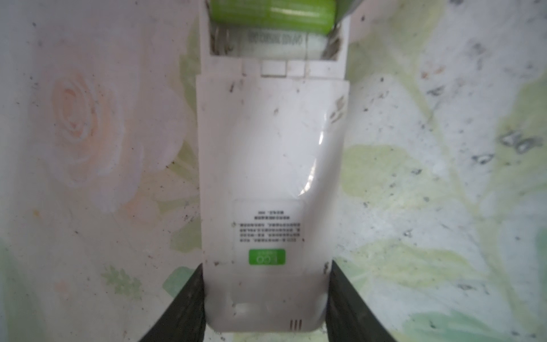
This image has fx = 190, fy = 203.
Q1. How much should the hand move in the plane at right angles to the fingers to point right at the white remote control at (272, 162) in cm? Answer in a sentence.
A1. It needs 0.3 cm right and 5.6 cm up.

